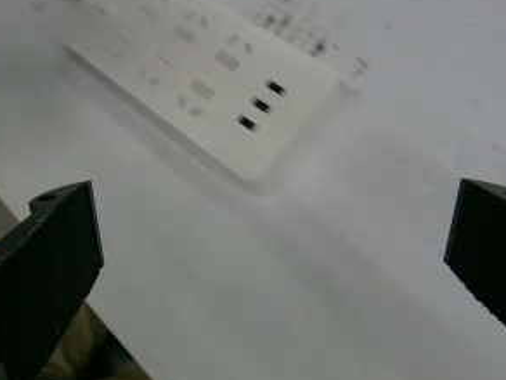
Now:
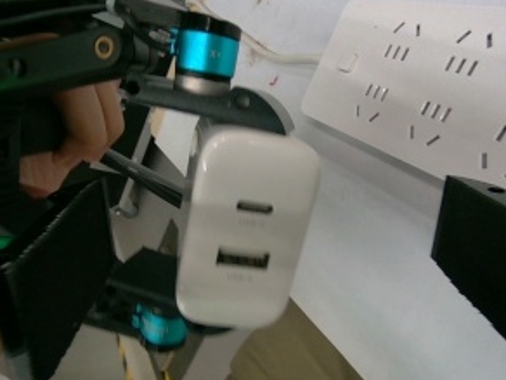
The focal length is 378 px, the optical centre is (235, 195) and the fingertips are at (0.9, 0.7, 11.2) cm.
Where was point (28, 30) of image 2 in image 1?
out of view
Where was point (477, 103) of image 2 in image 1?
[186, 62]
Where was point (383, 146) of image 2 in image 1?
[118, 79]
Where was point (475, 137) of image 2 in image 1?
[180, 85]
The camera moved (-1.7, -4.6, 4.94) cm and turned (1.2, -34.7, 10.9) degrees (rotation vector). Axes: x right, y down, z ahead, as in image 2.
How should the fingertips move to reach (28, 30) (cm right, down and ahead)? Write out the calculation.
In image 1: out of view, so can't triangulate
Estimated depth ≈ 9.2 cm
Right of the camera = (x − centre x) × depth / focal length = (28 − 235) × 9.2 / 378 = -5.0 cm
Down from the camera = (y − centre y) × depth / focal length = (30 − 195) × 9.2 / 378 = -4.0 cm
Offset = (right, down, depth) − fingertips = (-5.0, -4.0, 9.2) − (0.9, 0.7, 11.2) = (-5.9, -4.7, -2.0) cm
Would closing now pinch that exact spot? no
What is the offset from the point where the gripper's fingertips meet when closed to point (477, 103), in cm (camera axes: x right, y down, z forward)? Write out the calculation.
In image 1: (186, 62)
Lens distortion: small
Corrected for the turn = (186, 62) rotated by (-1.2, 34.7, -10.9) degrees = (400, 48)
Disparity in x = 400 − 477 = -77 px
Pixels from centre = 400 − 235 = 165 px
Depth = (focal length × move right − pixels from centre × move ahead) / disparity = (378 × (-1.7) − 165 × 4.94) / (-77) = (-642.6 − 815.1) / (-77) = -1457.7 / (-77) = 18.9 cm
Right of the camera ≈ 12.2 cm
Down from the camera ≈ -4.7 cm
Offset = (right, down, depth) − fingertips = (12.2, -4.7, 18.9) − (0.9, 0.7, 11.2) = (11.3, -5.4, 7.7) cm
Would closing now pinch that exact spot? no
